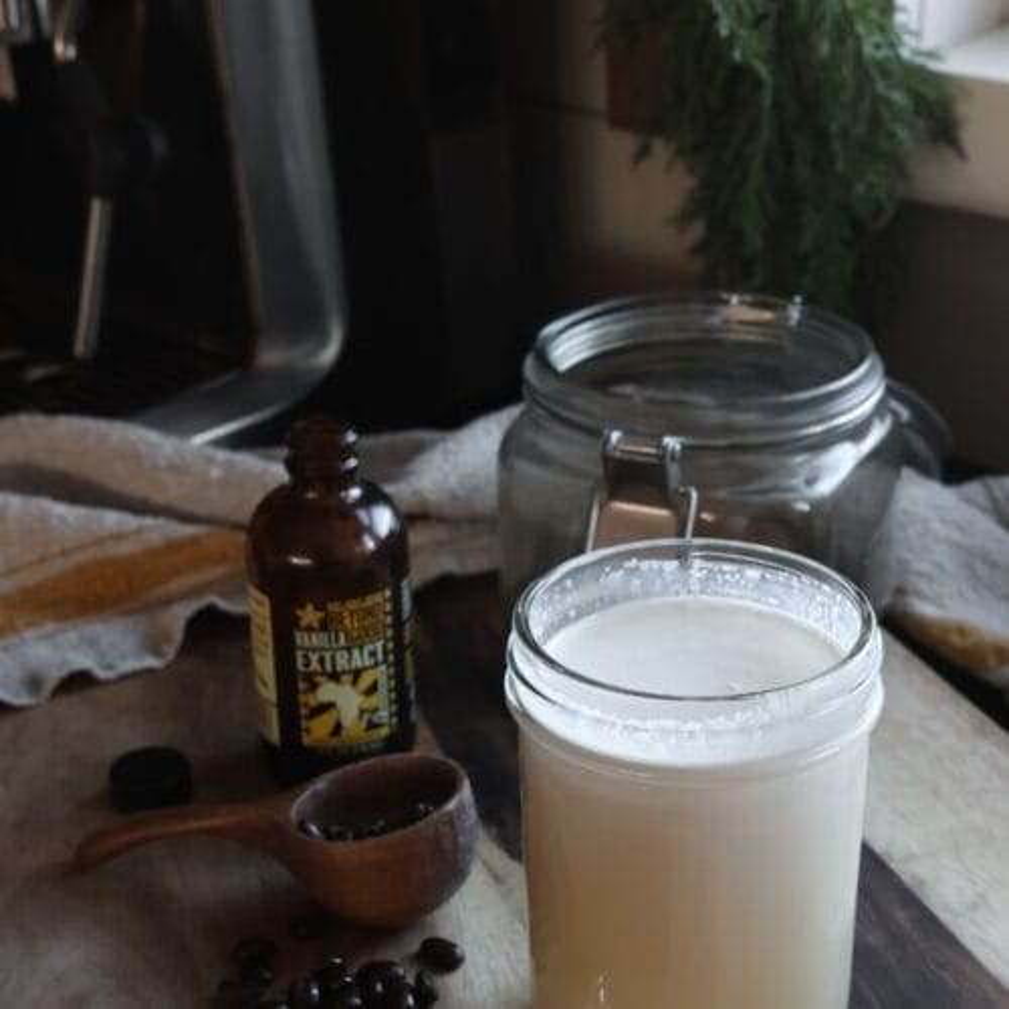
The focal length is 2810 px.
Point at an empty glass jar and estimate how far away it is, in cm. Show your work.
Location: (707, 432)
Opposite edges: (505, 444), (937, 420)
Size in the image = sqrt((937 - 505)^2 + (444 - 420)^2) = 433 px
Actual size ≈ 14.1 cm
Distance from the camera = focal length * actual size / size in the image = 2810 * 14.1 / 433 = 91.5 cm
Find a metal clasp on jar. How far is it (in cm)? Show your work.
Location: (640, 491)
Opposite edges: (624, 541), (658, 438)
Size in the image = sqrt((658 - 624)^2 + (541 - 438)^2) = 108 px
Actual size ≈ 3.3 cm
Distance from the camera = focal length * actual size / size in the image = 2810 * 3.3 / 108 = 85.9 cm
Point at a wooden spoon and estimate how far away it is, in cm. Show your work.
Location: (342, 866)
Opposite edges: (91, 834), (475, 838)
Size in the image = sqrt((475 - 91)^2 + (838 - 834)^2) = 384 px
Actual size ≈ 10.9 cm
Distance from the camera = focal length * actual size / size in the image = 2810 * 10.9 / 384 = 79.8 cm
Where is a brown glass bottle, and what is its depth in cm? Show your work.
Location: (327, 612)
Opposite edges: (319, 418), (335, 761)
Size in the image = sqrt((335 - 319)^2 + (761 - 418)^2) = 343 px
Actual size ≈ 10.4 cm
Distance from the camera = focal length * actual size / size in the image = 2810 * 10.4 / 343 = 85.2 cm
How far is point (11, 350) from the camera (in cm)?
116.1
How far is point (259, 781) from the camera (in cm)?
87.1
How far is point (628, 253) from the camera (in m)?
1.194
